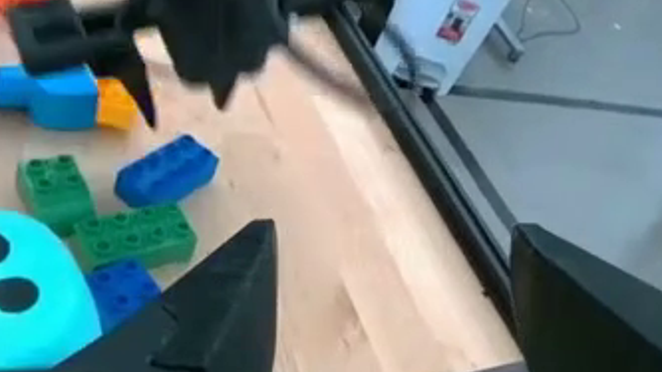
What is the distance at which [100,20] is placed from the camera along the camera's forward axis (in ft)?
1.109

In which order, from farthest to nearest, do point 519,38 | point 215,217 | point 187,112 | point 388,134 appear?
1. point 519,38
2. point 388,134
3. point 187,112
4. point 215,217

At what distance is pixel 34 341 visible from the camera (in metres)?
0.242

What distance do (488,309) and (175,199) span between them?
22.9cm

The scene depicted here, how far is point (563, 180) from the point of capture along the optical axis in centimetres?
231.8

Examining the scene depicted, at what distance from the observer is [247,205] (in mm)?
444

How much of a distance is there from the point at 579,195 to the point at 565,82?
0.860 metres

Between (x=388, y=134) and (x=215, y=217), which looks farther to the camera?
(x=388, y=134)

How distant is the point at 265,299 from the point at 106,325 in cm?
25.8

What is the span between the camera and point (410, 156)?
0.549 metres

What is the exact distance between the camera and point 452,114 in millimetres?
2343

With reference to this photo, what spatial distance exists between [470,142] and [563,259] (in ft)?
7.283

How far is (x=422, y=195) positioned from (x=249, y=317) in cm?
45.1

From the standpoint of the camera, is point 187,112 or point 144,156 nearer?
point 144,156

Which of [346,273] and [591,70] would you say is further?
[591,70]

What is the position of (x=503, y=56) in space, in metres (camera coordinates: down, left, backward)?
(-0.596, -0.797, -2.906)

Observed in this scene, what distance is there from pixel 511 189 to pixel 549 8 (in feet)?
6.271

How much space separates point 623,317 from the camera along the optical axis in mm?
72

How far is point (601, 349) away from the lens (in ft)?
0.252

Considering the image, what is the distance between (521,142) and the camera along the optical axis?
239.5 centimetres

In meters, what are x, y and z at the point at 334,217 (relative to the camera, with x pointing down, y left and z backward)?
(0.022, -0.003, -0.468)

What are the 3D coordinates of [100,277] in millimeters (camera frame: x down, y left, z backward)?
(47, 121, -341)

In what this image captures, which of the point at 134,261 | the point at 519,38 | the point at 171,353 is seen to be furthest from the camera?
the point at 519,38
